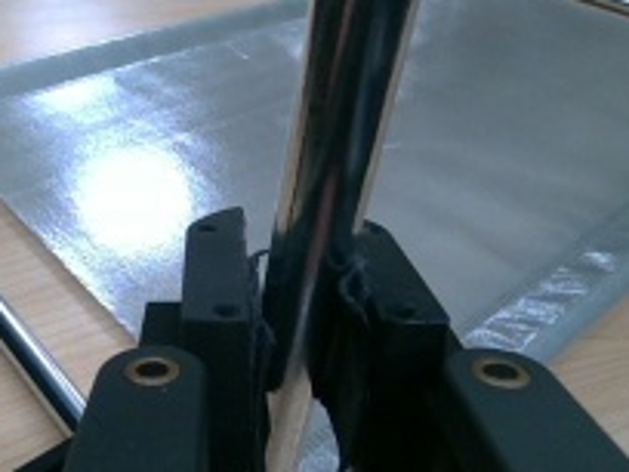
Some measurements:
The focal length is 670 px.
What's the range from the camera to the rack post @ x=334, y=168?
It's about 0.080 meters away.
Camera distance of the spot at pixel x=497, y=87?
I'd say 0.377 meters.
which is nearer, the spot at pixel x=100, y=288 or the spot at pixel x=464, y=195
The spot at pixel x=100, y=288 is nearer the lens.
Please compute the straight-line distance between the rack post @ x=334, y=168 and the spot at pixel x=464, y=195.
Best guess: 0.216 meters.
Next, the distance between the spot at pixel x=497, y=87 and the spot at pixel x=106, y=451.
Best guess: 0.352 meters.
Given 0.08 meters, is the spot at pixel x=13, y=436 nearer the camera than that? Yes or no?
No.
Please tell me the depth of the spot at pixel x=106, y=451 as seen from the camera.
0.059 meters or so.
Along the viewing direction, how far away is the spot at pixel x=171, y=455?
That's 0.060 meters.
